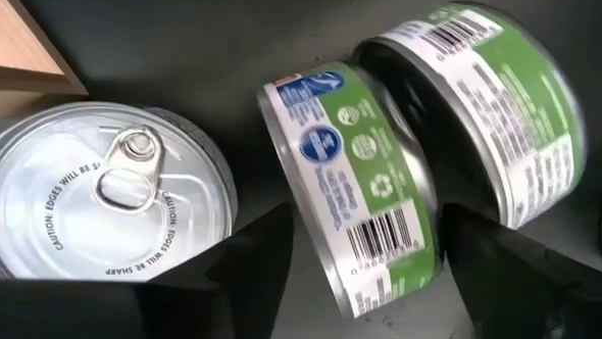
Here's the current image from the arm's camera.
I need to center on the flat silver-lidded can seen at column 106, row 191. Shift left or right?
Should be left.
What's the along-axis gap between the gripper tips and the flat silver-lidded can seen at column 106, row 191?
Around 0.009 m to go.
